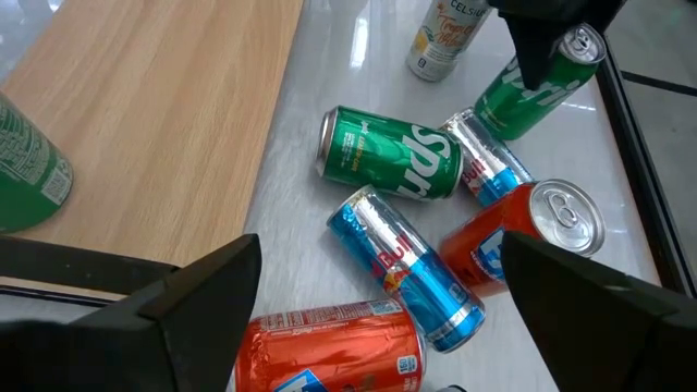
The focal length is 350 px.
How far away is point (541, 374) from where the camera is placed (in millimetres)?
303

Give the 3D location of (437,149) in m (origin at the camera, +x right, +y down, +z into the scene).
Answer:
(0.075, -0.038, 0.294)

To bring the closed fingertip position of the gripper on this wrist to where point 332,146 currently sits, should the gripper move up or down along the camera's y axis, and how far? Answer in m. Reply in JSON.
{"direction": "up", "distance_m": 0.058}

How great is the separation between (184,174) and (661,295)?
26.5 cm

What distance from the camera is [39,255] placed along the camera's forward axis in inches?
4.00

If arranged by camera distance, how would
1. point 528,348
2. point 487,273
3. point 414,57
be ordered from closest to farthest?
point 487,273 → point 528,348 → point 414,57

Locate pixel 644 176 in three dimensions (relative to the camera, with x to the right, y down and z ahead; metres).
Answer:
(0.349, -0.022, 0.411)

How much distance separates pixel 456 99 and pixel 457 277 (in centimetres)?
22.0

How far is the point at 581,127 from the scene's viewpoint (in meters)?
0.446

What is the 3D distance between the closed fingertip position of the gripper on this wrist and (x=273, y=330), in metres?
0.142

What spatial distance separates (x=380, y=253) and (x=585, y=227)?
137 millimetres

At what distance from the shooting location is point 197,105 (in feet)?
0.940

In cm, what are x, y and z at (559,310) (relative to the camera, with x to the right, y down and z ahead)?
(5.1, 2.8, 8.4)

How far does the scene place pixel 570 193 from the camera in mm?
237

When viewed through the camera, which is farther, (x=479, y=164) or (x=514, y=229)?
(x=479, y=164)

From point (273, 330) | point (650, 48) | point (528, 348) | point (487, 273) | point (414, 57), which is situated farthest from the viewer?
point (650, 48)

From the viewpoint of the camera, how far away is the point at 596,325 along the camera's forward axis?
7.4 centimetres

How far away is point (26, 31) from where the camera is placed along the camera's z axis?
0.341 metres

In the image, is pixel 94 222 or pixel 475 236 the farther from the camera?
pixel 475 236

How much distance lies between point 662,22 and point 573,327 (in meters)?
3.336

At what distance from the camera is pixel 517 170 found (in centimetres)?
32.7

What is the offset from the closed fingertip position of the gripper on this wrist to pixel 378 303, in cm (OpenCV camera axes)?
(1.2, 5.7, 14.1)

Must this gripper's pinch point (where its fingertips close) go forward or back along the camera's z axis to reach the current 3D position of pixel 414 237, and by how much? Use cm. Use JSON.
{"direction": "forward", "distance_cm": 16.4}

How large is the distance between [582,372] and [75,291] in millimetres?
261

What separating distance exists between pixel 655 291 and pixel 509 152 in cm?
28.2

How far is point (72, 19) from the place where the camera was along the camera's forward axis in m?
0.299
